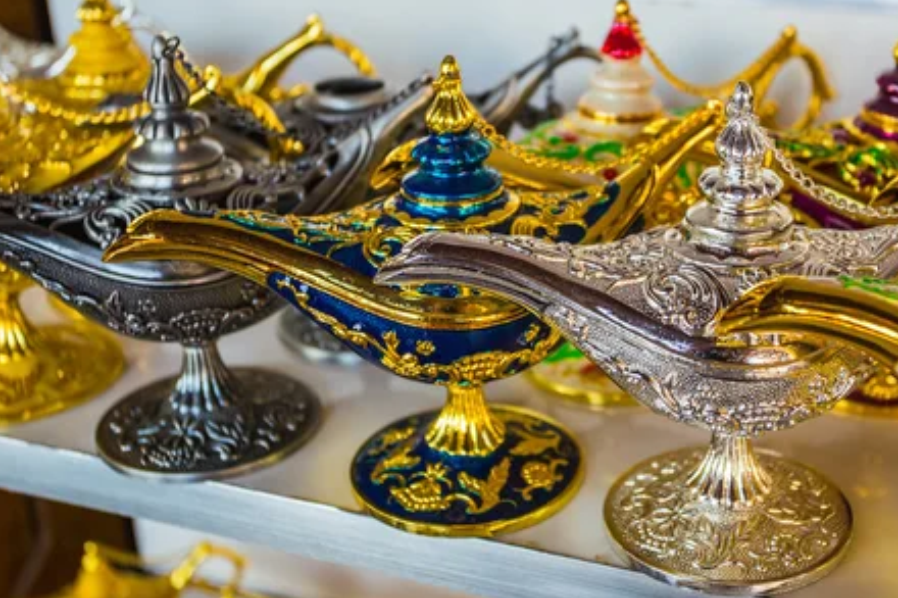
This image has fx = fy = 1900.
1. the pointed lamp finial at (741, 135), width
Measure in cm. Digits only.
1.2
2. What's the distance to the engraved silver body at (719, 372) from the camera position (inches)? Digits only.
18.1
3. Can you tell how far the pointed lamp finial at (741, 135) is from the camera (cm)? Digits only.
46.6
